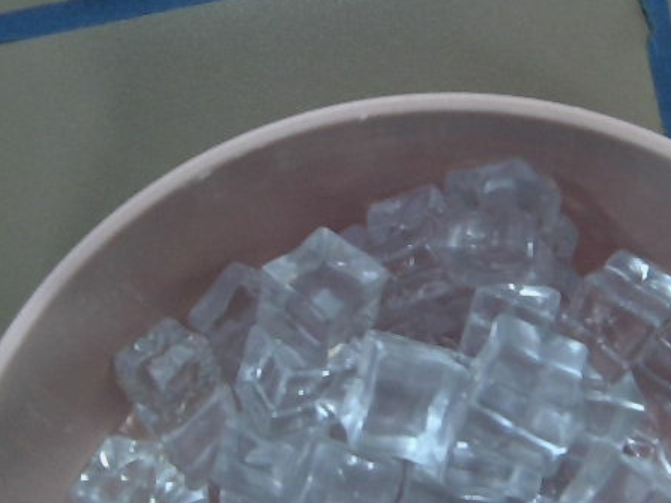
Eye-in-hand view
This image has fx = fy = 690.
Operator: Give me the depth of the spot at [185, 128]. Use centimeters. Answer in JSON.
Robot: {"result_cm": 22.8}
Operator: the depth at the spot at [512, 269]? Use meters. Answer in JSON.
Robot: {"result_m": 0.172}
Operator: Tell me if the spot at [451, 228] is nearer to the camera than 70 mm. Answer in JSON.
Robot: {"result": false}
